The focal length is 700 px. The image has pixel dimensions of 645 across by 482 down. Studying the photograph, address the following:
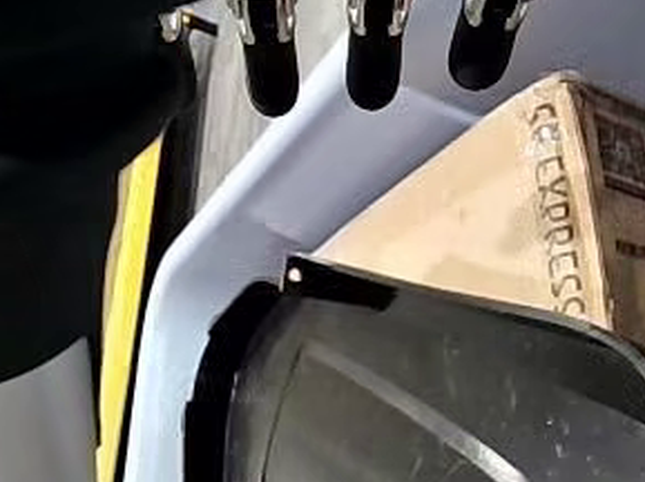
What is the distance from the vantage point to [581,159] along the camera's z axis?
210mm

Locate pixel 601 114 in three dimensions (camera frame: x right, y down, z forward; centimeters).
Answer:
(8.9, -4.0, 22.3)

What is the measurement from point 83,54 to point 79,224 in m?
0.015

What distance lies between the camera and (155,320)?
39.6cm

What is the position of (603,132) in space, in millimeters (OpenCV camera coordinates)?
(88, -34, 219)

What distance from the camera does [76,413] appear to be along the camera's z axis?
75mm

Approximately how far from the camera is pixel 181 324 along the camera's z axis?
0.392 m

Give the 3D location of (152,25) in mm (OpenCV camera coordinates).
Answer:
(-15, -19, 62)

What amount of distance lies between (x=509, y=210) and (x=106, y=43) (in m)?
0.190

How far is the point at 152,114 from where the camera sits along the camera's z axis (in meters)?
0.064

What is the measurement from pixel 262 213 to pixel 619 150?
184mm

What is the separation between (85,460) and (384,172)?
0.240m

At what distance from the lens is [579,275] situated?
0.200 m

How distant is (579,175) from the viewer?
0.209 m

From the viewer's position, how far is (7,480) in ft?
0.239

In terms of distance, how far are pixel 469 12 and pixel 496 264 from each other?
101 mm

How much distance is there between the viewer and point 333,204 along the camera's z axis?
33.6 cm
